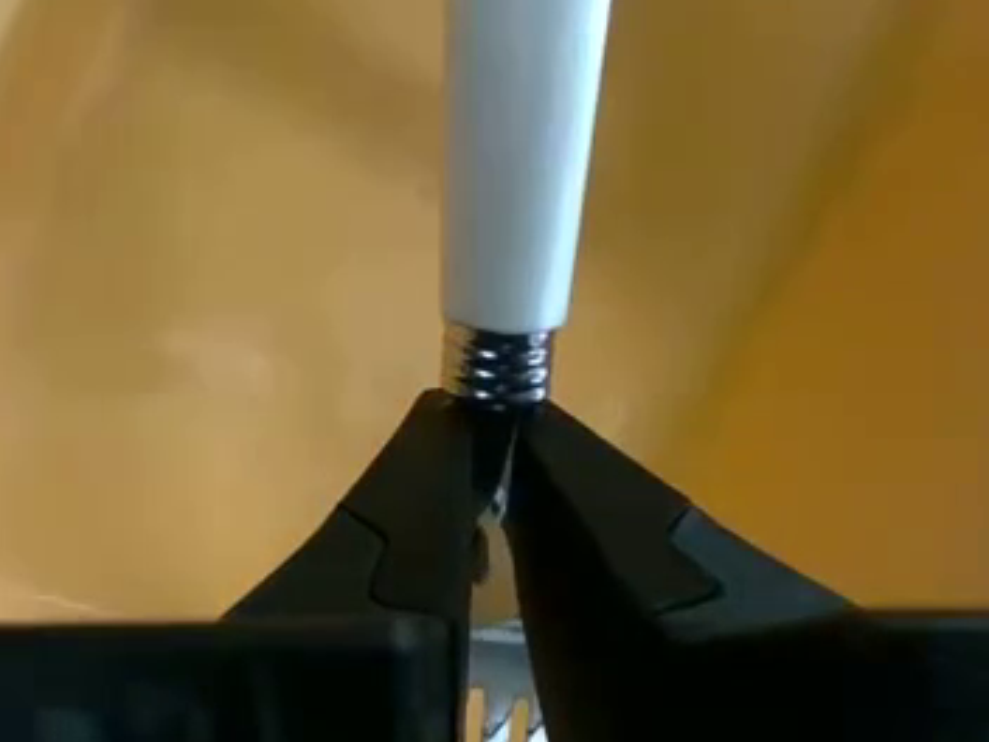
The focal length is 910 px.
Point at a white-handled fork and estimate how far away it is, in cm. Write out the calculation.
Pixel: (529, 46)
Opposite edges: (449, 34), (603, 53)
Size in pixels = √((603 − 449)² + (53 − 34)²) = 155 px
True size ≈ 1.4 cm
Depth = focal length × true size ÷ size in pixels = 910 × 1.4 ÷ 155 = 8.2 cm
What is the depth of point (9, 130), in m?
0.12
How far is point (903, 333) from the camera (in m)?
0.14
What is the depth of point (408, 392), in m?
0.15
